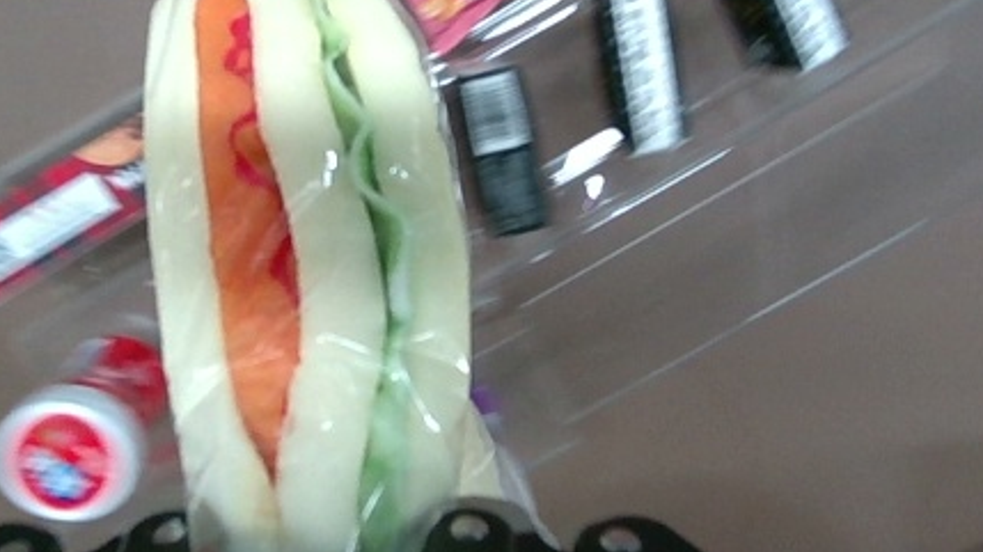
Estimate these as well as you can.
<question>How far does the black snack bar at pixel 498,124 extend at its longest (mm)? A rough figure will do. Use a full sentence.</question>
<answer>The true length of the black snack bar at pixel 498,124, not its pixel size, is 71mm.</answer>
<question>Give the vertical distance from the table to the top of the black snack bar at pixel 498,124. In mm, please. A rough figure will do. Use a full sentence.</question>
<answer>The top of the black snack bar at pixel 498,124 is 143mm above the table.</answer>
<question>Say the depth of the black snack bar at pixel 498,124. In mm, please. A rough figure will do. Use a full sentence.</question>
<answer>Relative to the camera, the black snack bar at pixel 498,124 sits at a depth of 376mm.</answer>
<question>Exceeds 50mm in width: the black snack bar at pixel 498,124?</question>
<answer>no</answer>
